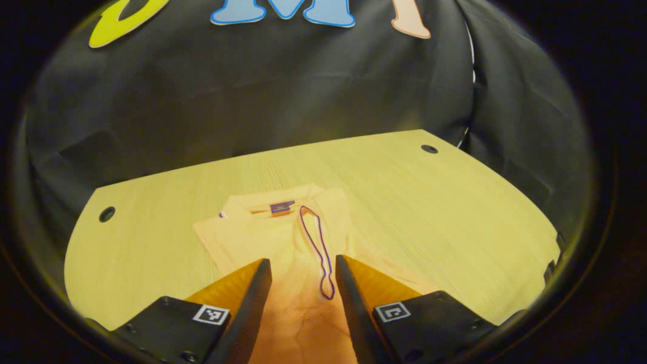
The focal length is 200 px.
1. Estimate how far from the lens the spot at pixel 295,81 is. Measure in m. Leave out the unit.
0.395
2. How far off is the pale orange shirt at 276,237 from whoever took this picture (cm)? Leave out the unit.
23.8
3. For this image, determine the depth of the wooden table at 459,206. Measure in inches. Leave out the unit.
12.1
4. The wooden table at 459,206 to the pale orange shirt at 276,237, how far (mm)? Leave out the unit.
333
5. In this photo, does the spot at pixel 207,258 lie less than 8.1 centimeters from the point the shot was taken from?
No
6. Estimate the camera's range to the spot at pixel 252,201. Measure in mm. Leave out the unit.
297
